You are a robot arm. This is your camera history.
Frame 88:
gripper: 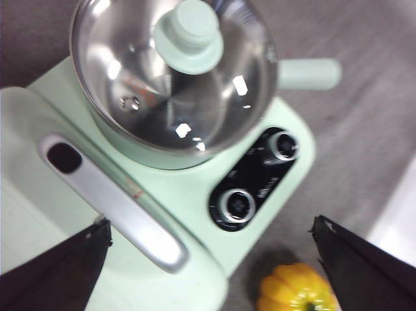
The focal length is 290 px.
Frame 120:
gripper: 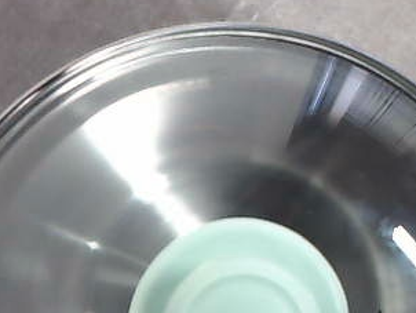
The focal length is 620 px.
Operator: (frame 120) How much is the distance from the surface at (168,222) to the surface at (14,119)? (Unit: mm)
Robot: 46
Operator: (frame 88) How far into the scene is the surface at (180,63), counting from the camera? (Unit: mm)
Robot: 200
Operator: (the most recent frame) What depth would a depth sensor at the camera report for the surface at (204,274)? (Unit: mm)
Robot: 120
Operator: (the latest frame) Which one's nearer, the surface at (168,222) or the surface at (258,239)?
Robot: surface at (258,239)
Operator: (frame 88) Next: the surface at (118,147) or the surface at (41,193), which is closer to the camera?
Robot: surface at (41,193)
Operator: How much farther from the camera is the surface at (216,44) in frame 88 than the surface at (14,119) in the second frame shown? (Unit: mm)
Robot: 43
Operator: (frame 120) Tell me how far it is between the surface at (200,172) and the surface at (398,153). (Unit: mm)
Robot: 53
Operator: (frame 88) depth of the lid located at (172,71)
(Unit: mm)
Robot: 212
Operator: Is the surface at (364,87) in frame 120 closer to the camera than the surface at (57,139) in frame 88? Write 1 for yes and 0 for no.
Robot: 1
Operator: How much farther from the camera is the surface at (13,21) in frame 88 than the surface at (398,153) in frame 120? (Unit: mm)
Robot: 172
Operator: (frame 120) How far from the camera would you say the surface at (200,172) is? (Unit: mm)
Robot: 167
